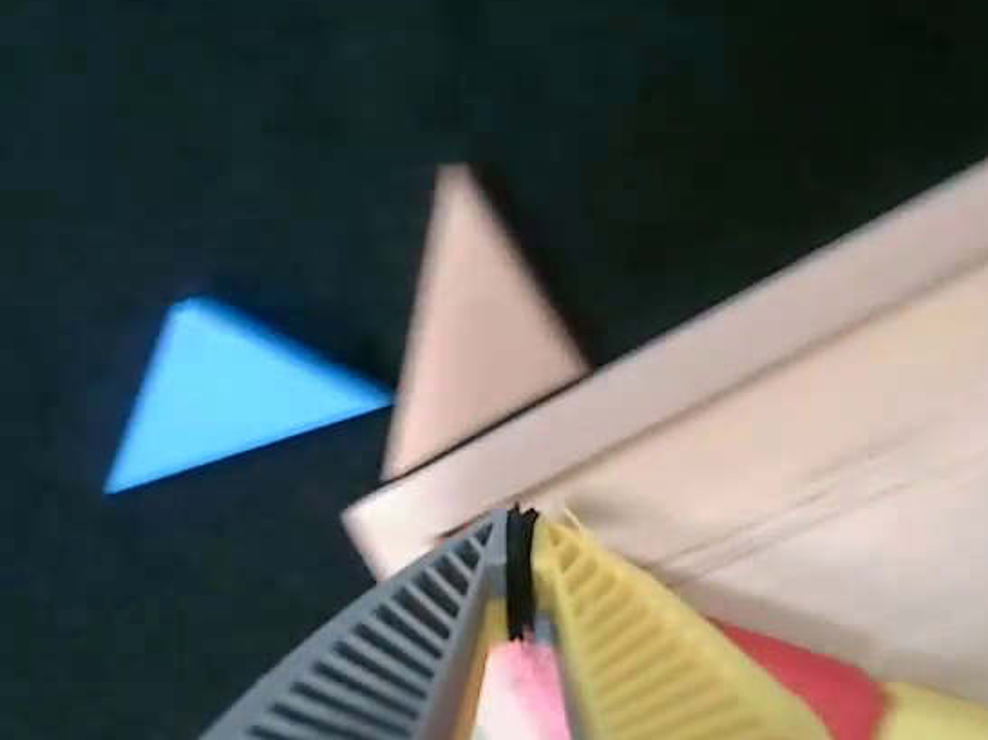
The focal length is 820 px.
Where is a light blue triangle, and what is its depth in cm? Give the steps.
Position in the image: (227, 391)
Edge pixels: (201, 299), (249, 449)
Apparent size = √((249 − 201)² + (449 − 299)²) = 157 px
Physical size ≈ 2.2 cm
Depth = focal length × physical size ÷ apparent size = 820 × 2.2 ÷ 157 = 11.5 cm
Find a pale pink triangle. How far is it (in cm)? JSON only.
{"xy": [475, 333], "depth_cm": 11.2}
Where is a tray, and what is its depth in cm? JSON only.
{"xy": [941, 404], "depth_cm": 11.5}
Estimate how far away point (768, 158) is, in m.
0.11
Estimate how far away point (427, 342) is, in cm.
11.3
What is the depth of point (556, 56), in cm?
11.1
